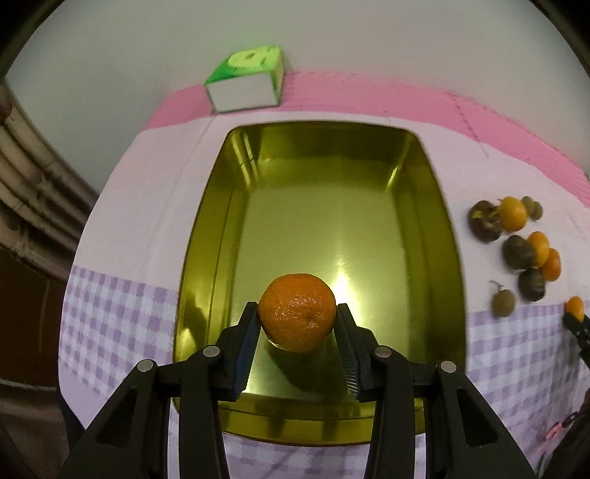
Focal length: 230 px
The dark fruit at pixel (484, 220) doesn't move. Which way, right or left, does the orange fruit at pixel (298, 305) need to travel in the image to reach it?
right
Against the orange fruit at pixel (298, 305), is the dark fruit at pixel (484, 220) down or up in the picture?
up
From what you can see, is the orange fruit at pixel (298, 305) narrow enough to fit between fingers opened to 8.1 centimetres? True or false?
true
Thinking about the orange fruit at pixel (298, 305), would the dark fruit at pixel (484, 220) need to go farther away from the camera or closer to the camera to end up in the same spot?
closer
